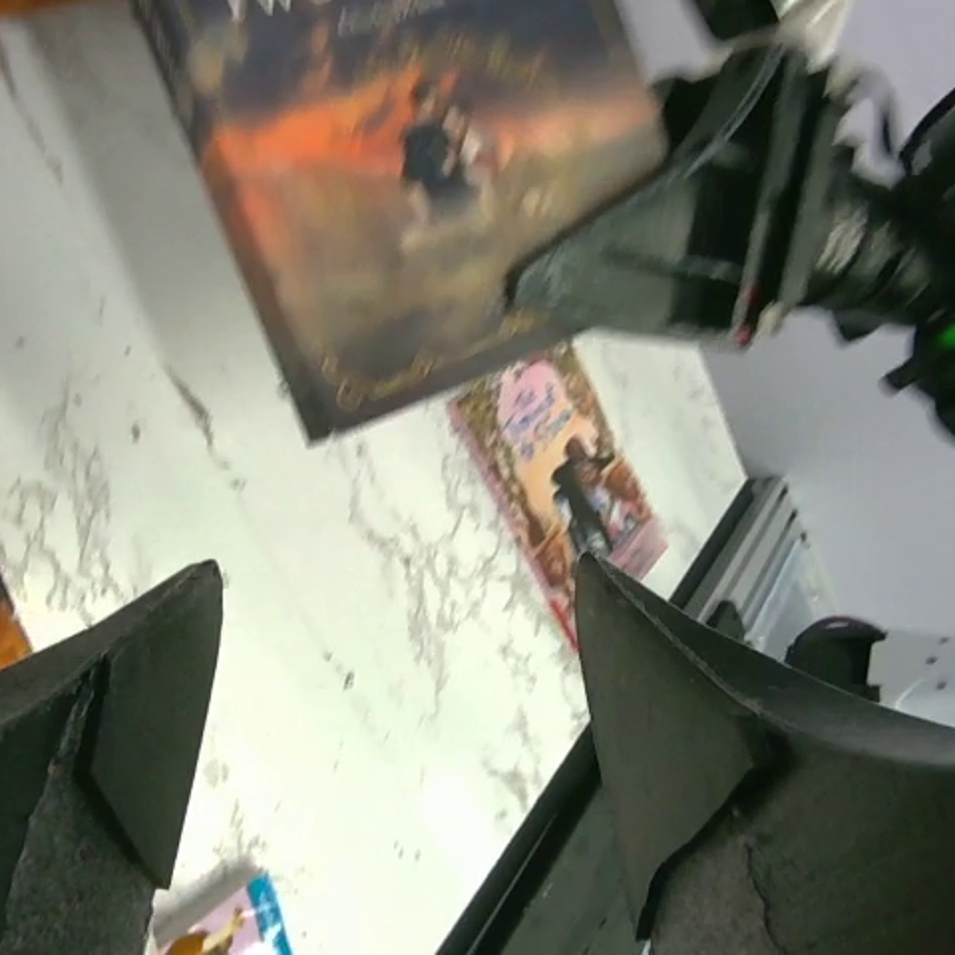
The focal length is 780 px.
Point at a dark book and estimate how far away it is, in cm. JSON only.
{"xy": [390, 148], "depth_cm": 24.6}
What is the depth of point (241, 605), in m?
0.37
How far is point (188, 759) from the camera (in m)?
0.12
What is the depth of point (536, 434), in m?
0.53
